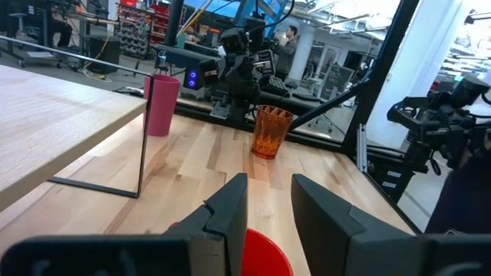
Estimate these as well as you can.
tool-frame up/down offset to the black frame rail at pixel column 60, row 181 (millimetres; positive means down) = 115
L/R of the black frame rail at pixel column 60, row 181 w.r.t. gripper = left
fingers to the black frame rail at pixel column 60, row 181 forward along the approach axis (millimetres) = 204
